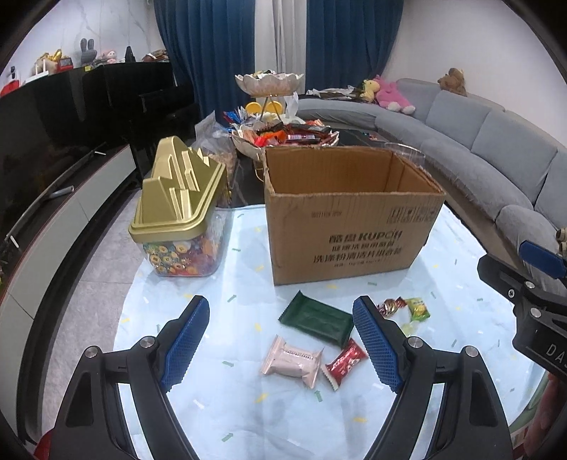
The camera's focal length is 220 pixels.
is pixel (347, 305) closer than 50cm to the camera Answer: yes
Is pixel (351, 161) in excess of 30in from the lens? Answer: no
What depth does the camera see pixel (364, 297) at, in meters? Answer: Its depth is about 0.108m.
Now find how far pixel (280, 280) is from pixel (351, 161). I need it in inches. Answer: I get 8.8in.
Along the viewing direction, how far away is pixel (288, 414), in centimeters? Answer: 18.0cm.
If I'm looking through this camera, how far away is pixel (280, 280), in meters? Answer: Somewhere near 0.301m.
